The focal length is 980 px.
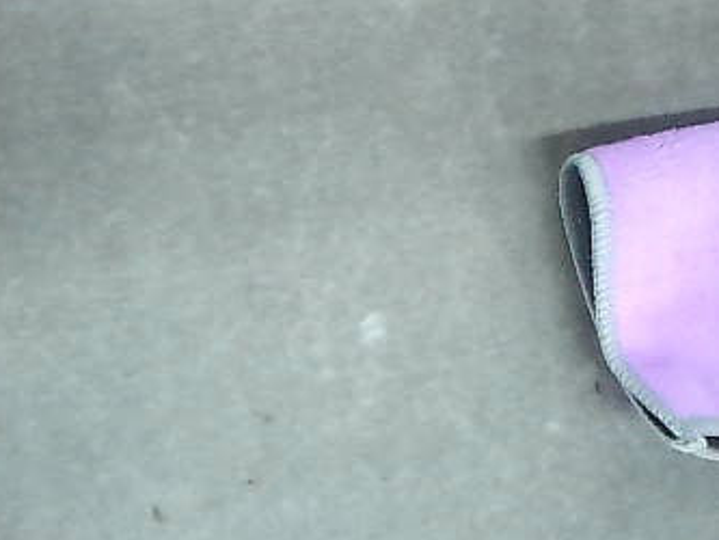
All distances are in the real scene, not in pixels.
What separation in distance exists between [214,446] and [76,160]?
9.4 cm

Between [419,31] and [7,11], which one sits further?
[419,31]

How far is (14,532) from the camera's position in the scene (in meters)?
0.291

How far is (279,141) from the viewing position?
31.6cm

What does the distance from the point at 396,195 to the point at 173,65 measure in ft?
0.256

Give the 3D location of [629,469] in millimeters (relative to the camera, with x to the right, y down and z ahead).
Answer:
(93, 68, 327)

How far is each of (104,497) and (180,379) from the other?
41mm

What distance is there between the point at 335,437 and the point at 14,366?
3.81 inches

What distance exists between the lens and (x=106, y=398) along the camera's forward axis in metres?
0.300

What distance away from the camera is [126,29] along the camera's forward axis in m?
0.311

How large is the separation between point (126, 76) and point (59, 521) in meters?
0.134

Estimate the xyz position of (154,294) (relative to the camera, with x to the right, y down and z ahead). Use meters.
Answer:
(-0.062, 0.008, 0.305)

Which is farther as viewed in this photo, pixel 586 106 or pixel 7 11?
pixel 586 106

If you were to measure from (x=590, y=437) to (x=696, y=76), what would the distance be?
0.432 feet

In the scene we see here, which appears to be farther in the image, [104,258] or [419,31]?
[419,31]

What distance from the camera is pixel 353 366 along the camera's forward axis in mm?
313

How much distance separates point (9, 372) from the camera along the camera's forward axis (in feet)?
0.970

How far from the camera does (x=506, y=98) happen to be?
0.330 metres

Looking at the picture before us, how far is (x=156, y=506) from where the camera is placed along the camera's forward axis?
0.981ft

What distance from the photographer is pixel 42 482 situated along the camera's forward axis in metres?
0.294

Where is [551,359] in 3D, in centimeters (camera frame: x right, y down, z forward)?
(6.5, 3.0, 32.5)
